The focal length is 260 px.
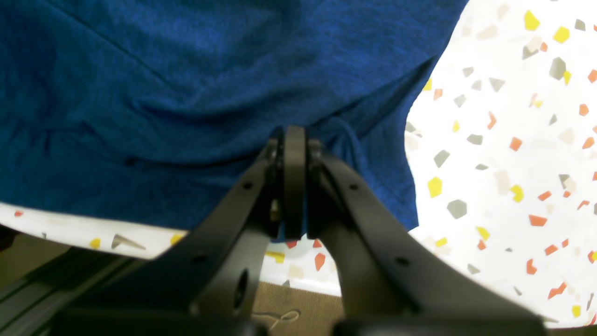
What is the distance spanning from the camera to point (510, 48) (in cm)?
16.1

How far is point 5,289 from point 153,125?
220mm

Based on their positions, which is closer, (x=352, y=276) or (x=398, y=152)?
(x=352, y=276)

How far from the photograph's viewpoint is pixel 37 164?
0.166 metres

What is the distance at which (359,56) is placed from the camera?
14.9 centimetres

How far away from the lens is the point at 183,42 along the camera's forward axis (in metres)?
0.149

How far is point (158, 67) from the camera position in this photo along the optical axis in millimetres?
150

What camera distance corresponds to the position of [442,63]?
0.538 ft

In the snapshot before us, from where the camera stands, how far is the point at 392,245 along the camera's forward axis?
0.061 meters

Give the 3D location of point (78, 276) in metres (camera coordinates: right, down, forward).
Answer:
(-0.216, 0.106, 0.248)

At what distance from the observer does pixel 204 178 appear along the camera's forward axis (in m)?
0.168

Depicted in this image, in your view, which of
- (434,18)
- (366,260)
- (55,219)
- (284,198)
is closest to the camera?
(366,260)

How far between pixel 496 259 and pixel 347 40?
0.613 ft

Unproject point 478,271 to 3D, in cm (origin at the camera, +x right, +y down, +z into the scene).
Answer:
(13.2, 7.6, 18.8)

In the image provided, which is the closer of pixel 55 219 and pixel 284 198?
pixel 284 198

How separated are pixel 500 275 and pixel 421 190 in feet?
0.295

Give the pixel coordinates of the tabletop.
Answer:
[503,154]

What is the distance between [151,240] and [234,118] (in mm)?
107

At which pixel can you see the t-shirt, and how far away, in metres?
[210,70], 0.152 metres
